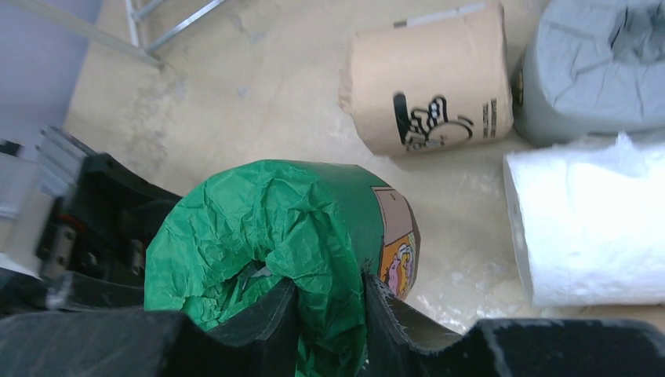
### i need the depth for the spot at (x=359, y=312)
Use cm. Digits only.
12.9

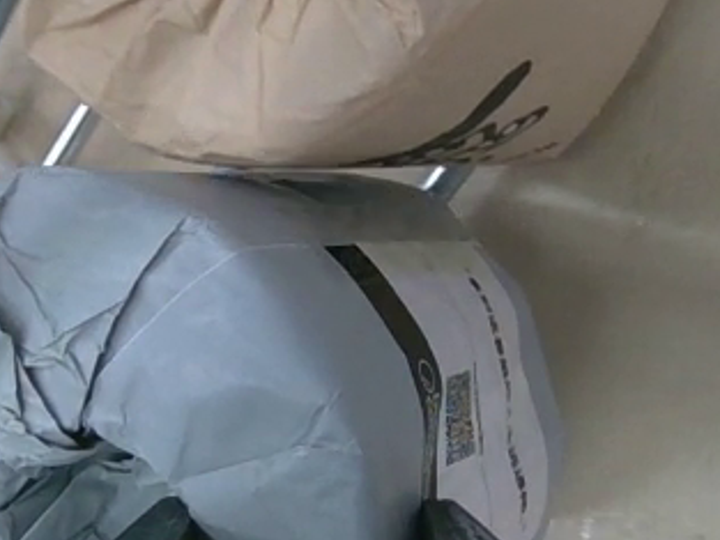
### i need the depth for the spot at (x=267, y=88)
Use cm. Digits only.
14.1

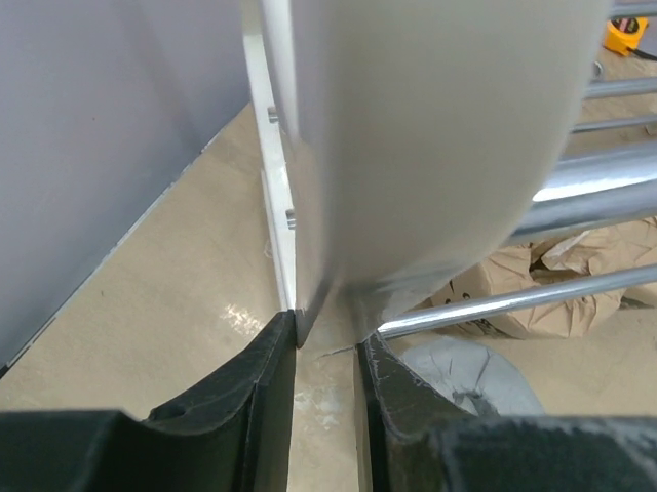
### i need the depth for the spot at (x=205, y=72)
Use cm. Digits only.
40.4

